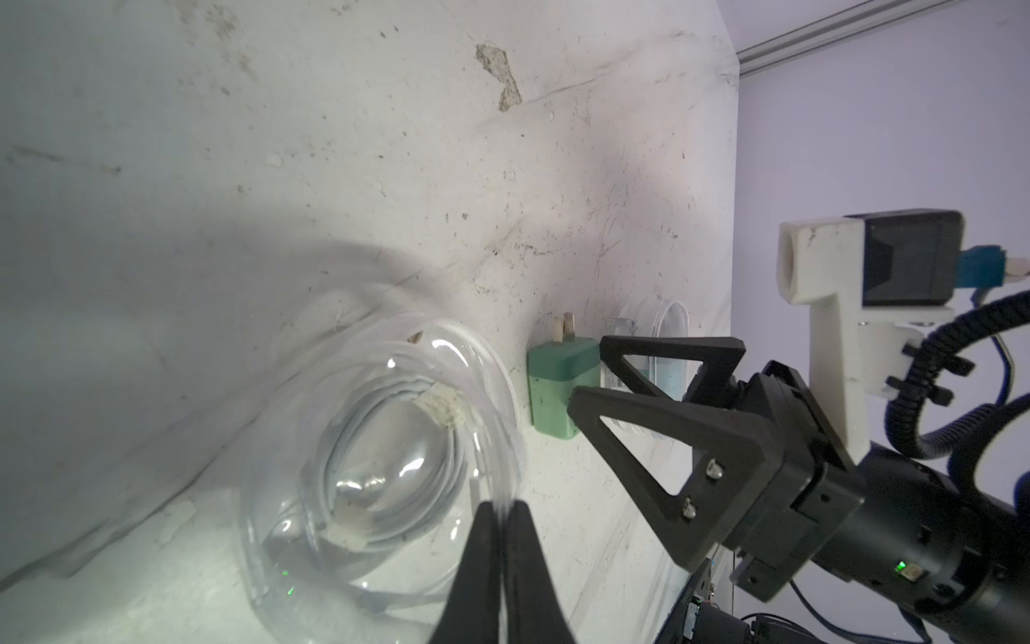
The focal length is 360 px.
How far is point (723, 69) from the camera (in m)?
0.53
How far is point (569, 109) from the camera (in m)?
0.23
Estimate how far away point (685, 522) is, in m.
0.15
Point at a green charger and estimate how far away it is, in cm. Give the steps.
Position in the image: (563, 363)
Opposite edges: (563, 318), (563, 439)
Size in the image = 439 - 318 = 121 px
Actual size ~ 6.9 cm
Depth = focal length * actual size / size in the image = 360 * 6.9 / 121 = 20.5 cm
